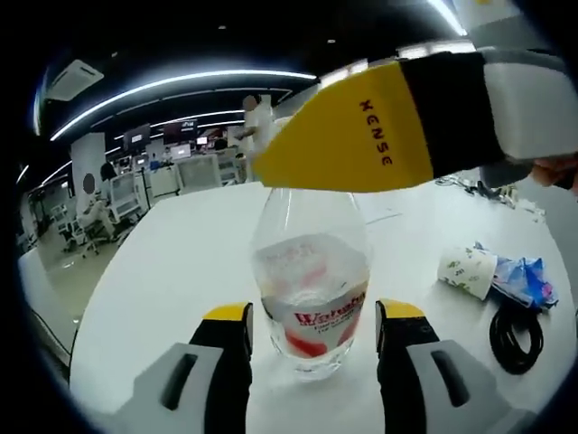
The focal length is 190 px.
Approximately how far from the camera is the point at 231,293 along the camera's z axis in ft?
0.713

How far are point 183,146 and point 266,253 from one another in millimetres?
3355

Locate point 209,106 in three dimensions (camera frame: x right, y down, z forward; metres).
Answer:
(-3.033, -3.549, 4.447)

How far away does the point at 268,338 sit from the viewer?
0.161 meters

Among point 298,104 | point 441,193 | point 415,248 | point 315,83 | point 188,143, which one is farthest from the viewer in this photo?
point 298,104

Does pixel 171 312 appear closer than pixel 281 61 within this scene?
Yes

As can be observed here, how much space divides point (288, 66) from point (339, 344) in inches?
187.55

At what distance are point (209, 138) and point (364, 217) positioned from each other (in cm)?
616.1

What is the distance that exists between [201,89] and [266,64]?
1893mm

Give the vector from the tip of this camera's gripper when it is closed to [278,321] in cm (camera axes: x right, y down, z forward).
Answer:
(-1.1, -0.4, -4.4)

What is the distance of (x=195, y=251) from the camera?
0.304 meters

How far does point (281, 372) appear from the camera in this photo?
0.126 m

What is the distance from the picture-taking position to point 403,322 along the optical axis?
75mm

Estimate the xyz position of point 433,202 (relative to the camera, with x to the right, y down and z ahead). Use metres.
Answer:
(0.455, -0.076, 0.590)

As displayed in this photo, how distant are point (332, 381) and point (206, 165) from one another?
1.807m

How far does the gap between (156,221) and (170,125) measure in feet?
9.357

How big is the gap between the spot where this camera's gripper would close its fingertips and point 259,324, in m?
0.091

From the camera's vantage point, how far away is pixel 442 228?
0.386m

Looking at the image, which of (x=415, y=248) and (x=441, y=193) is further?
(x=441, y=193)

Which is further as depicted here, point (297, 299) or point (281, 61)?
point (281, 61)

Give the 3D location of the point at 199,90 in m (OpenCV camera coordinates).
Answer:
(-2.806, -3.379, 3.422)

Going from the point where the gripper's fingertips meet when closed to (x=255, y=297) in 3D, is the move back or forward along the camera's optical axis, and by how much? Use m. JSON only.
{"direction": "forward", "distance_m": 0.091}

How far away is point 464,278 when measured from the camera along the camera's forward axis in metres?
0.167

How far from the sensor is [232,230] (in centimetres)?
38.7

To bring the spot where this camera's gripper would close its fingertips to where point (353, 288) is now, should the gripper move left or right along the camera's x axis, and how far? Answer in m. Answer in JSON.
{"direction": "right", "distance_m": 0.022}

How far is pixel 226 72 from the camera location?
2669mm

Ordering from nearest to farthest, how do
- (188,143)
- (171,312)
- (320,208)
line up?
(320,208) → (171,312) → (188,143)
